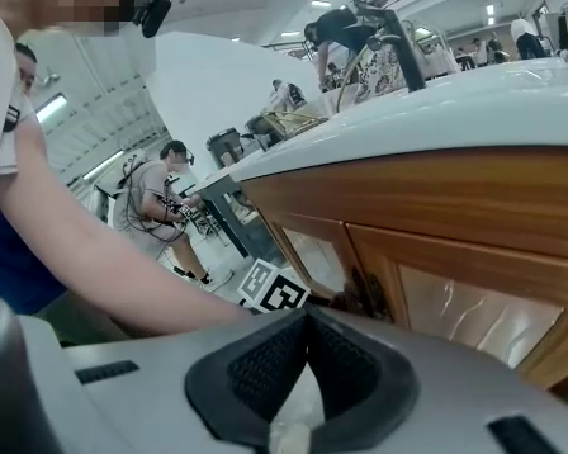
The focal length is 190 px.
How far does the camera sit from the doors near x=473, y=310 in cm?
13 centimetres
How far does the camera sit from the spot at pixel x=249, y=149 in cm?
236 centimetres
How far does the camera sit from the spot at pixel x=170, y=112 in cm?
256 centimetres
How far does the camera sit from the spot at pixel x=269, y=66 in cm?
345 centimetres
How far does the camera sit from the spot at pixel x=322, y=155 in cm?
17 centimetres
How far does the camera sit from the spot at pixel x=429, y=278 in cm?
16 centimetres
